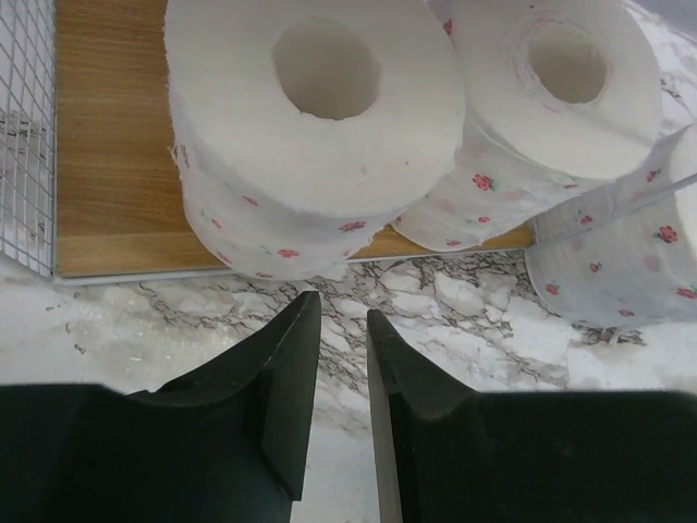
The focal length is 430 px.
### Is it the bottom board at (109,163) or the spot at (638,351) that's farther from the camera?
the spot at (638,351)

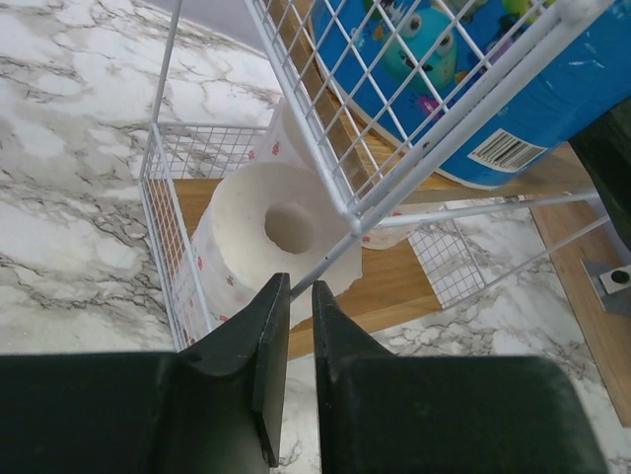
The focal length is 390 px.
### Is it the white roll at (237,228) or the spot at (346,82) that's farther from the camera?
the white roll at (237,228)

